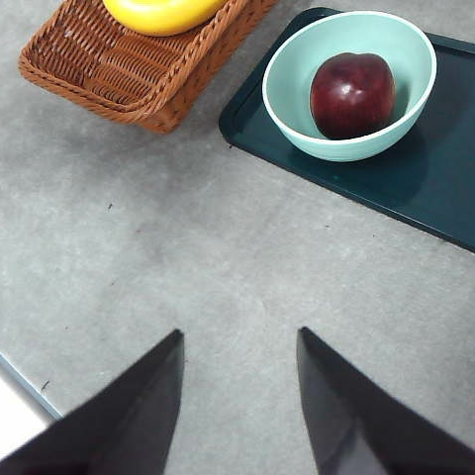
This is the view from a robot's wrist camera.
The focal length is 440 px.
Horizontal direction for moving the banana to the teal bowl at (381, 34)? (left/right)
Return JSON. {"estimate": "right"}
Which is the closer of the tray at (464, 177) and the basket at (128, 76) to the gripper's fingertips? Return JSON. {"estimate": "tray"}
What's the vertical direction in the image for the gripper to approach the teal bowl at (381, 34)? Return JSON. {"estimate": "up"}
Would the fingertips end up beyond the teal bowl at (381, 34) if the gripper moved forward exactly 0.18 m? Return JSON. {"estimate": false}
